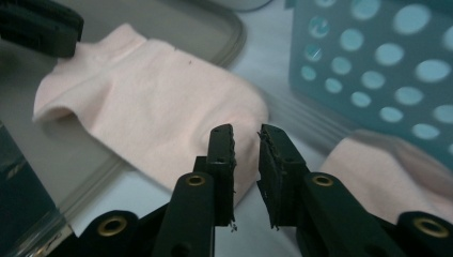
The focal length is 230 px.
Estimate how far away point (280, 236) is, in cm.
11.2
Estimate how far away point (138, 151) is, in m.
0.124
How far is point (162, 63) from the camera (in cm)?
15.6
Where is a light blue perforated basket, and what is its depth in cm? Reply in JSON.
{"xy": [372, 65], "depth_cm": 9.7}
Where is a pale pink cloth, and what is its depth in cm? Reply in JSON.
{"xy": [149, 96], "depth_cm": 14.0}
